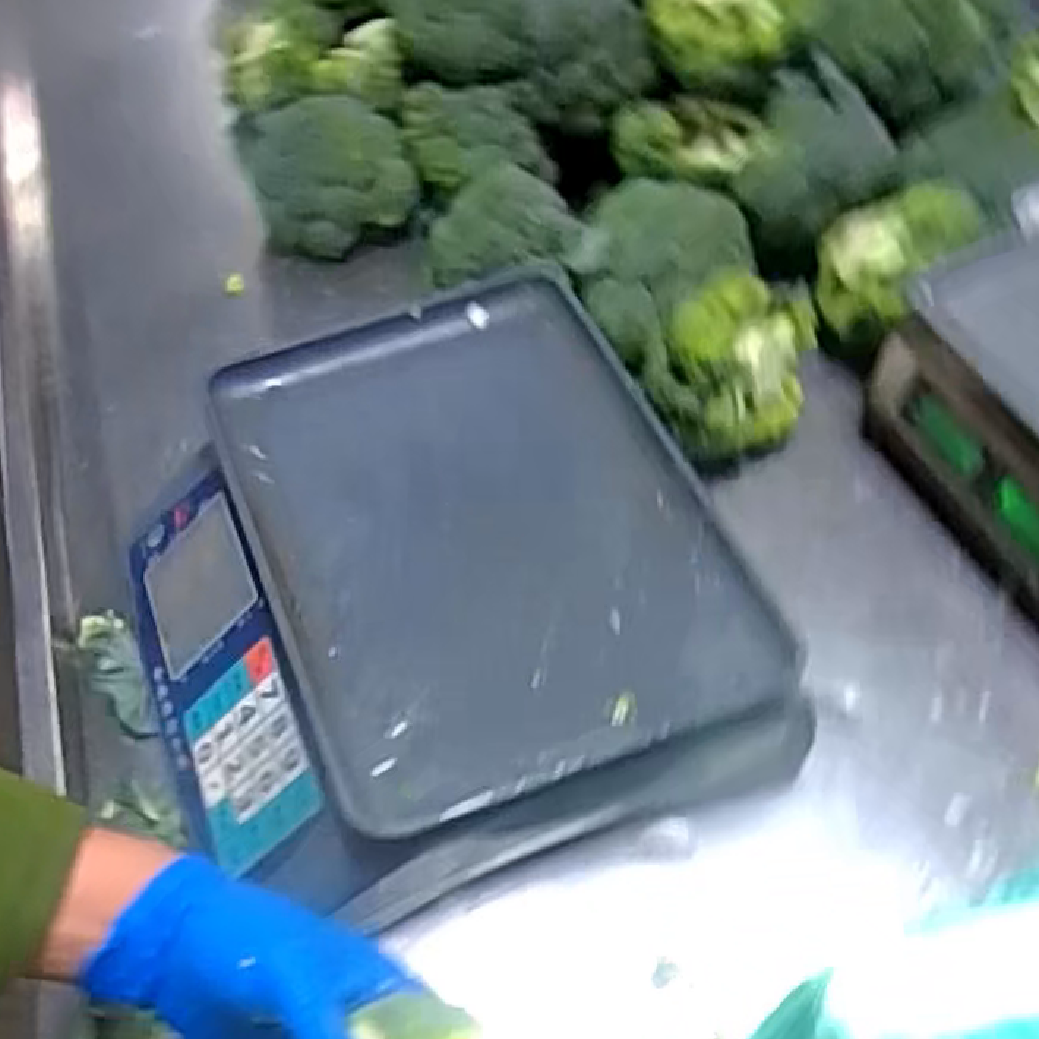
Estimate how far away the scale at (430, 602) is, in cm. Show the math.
Endpoints: (188, 825), (778, 606)
Real size ≈ 37.3 cm
Apparent size = √((778 − 188)² + (825 − 606)²) = 629 px
Focal length ≈ 1120 px
Distance from the camera = focal length × real size ÷ apparent size = 1120 × 37.3 ÷ 629 = 66.4 cm
